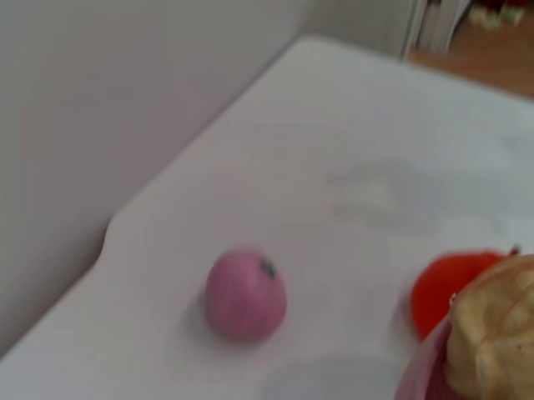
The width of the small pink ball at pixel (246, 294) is 6.1 cm.
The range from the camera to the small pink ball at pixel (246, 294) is 35.4 cm.
